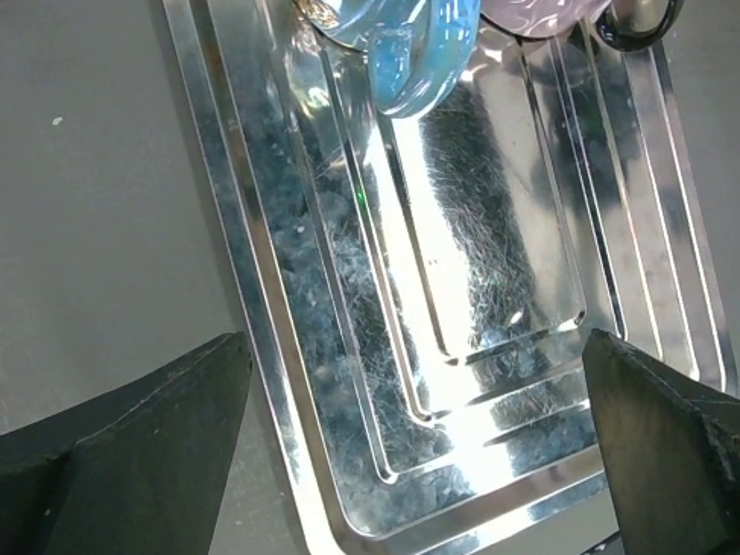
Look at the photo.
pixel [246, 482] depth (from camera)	10.4 inches
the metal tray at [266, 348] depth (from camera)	10.4 inches
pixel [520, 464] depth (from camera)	11.9 inches
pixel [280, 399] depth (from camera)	10.4 inches
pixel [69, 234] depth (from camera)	9.8 inches
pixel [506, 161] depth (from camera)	12.0 inches
